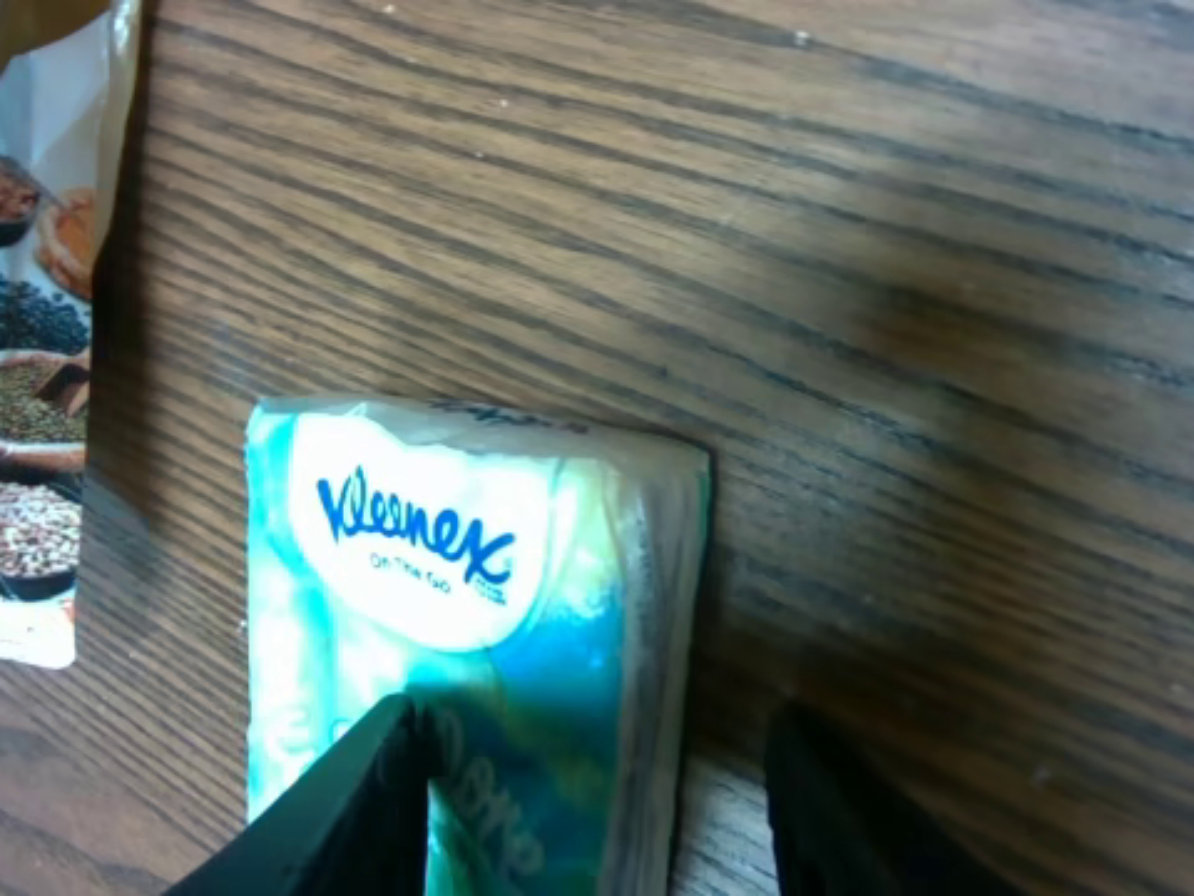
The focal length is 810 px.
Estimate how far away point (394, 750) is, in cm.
8.1
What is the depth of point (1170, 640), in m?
0.08
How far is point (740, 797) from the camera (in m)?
0.10
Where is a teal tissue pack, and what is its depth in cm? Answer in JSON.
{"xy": [481, 620], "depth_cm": 8.6}
